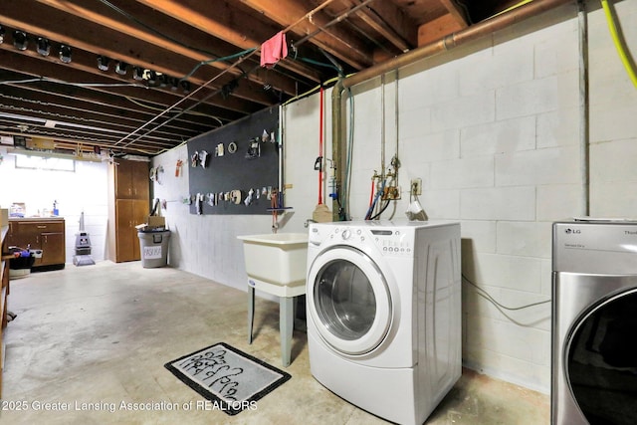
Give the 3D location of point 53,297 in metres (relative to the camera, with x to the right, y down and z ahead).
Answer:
(-3.13, 1.00, 3.34)

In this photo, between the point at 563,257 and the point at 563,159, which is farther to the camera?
the point at 563,159

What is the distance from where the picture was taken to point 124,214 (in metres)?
5.70

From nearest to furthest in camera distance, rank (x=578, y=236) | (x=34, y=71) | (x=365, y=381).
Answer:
(x=578, y=236)
(x=365, y=381)
(x=34, y=71)

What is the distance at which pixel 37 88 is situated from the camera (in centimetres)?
277

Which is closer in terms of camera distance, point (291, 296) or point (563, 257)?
point (563, 257)

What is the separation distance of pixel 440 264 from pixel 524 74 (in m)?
1.22

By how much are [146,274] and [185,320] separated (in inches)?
99.5

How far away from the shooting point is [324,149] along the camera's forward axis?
2662 mm

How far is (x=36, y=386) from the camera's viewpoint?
163 cm

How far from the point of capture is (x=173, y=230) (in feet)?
17.2

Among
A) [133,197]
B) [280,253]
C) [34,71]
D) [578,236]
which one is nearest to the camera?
[578,236]

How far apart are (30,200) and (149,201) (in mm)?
1897

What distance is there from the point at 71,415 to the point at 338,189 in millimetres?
2138

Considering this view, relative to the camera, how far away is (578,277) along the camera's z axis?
96 cm

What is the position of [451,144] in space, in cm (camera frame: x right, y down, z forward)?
(89, -45, 190)

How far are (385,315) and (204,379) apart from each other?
3.94 feet

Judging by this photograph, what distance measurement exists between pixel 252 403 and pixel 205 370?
47cm

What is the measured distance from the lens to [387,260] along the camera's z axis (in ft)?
4.22

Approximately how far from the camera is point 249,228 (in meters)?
3.51

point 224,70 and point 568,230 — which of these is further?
point 224,70

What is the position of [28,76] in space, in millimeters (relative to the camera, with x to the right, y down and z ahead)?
(-2758, -1296, 2693)

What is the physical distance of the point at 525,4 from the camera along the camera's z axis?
1.52m
